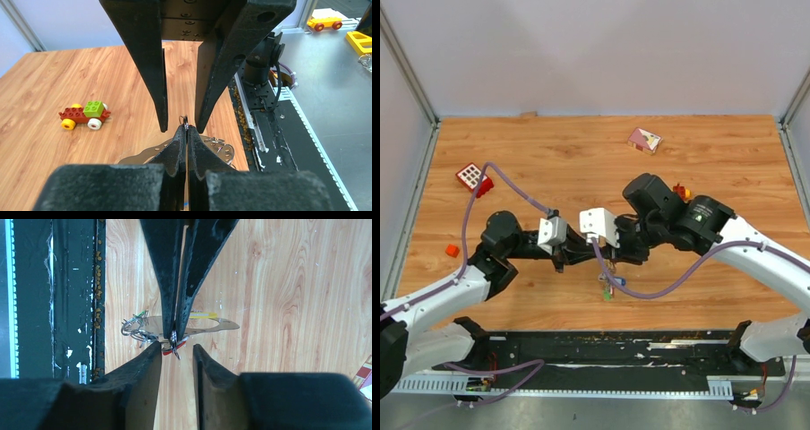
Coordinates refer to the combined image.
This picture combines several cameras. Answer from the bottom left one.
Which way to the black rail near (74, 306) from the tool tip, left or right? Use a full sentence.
In this image, the black rail near (74, 306) sits on the gripper's left.
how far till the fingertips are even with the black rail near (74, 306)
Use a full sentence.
Along the tool axis, the black rail near (74, 306) sits beyond the tool tip by 5.7 in.
